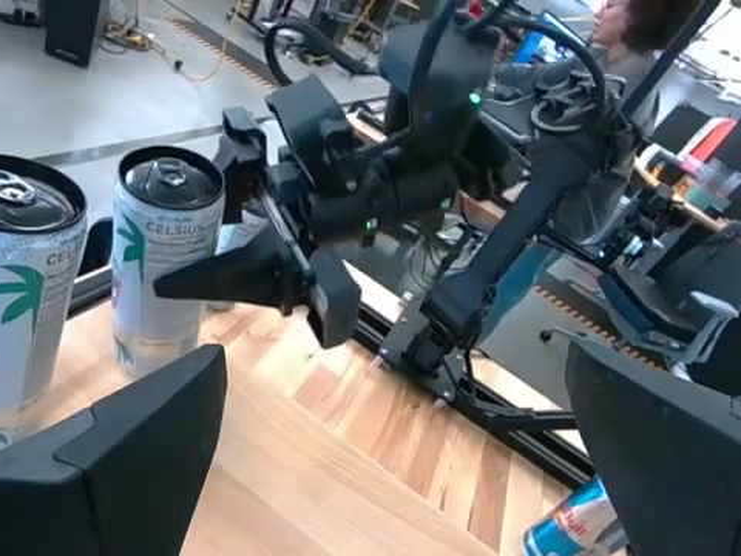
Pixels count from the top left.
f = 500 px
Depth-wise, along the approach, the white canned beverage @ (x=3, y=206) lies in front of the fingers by 9.5 centimeters.
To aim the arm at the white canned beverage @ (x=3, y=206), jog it 14.5 centimeters to the left and 1.7 centimeters up.
